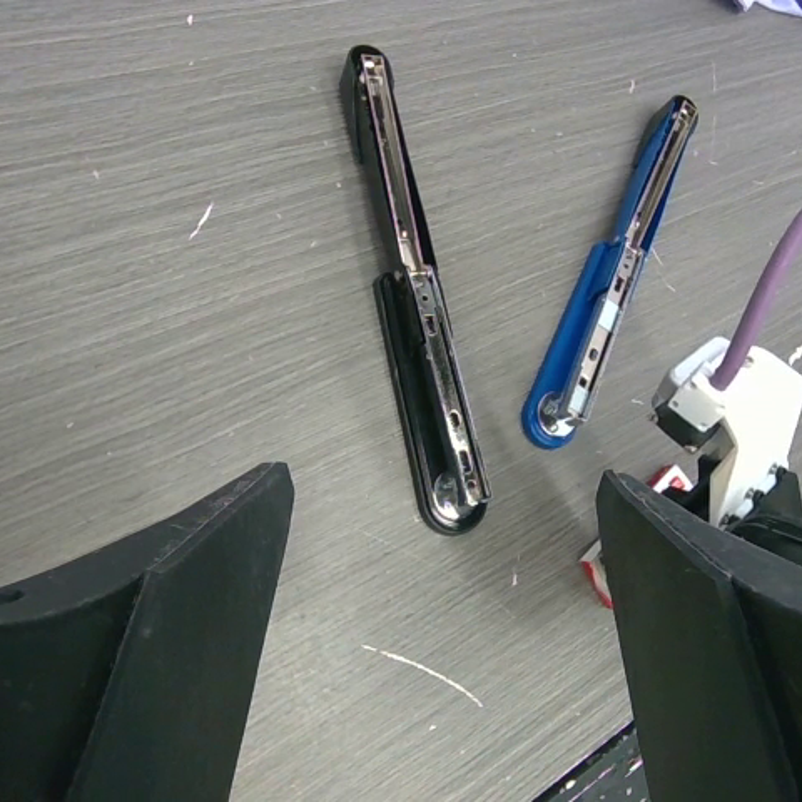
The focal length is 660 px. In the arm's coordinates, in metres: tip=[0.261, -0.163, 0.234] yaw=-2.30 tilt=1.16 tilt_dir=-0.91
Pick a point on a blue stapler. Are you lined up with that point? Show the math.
Blue stapler: pixel (560, 400)
Spot straight below the gripper: (288, 526)
Error right in the picture ≈ 0.154 m
Error up in the picture ≈ 0.080 m
Picture right, in the arm's axes = (cos(yaw), sin(yaw)) = (cos(-2.30), sin(-2.30)) = (-0.666, -0.746)
Picture up, in the arm's axes = (-sin(yaw), cos(yaw)) = (0.746, -0.666)
Move = error right * picture right + error up * picture up = 0.154 * (-0.666, -0.746) + 0.080 * (0.746, -0.666) = (-0.043, -0.168) m
Goal = tip + move = (0.261, -0.163) + (-0.043, -0.168) = (0.218, -0.331) m
Length of the move = sqrt((-0.043)^2 + (-0.168)^2) = 0.173 m
Lined up (within 0.02 m)? 0.173 >= 0.02, so no
